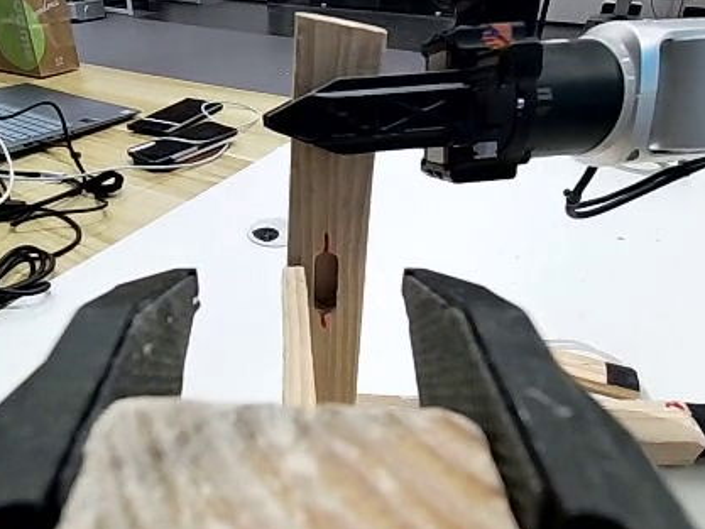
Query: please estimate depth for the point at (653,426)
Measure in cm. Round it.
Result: 31
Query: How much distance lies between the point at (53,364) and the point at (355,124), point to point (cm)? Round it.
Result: 15
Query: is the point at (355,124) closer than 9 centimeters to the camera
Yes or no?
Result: no
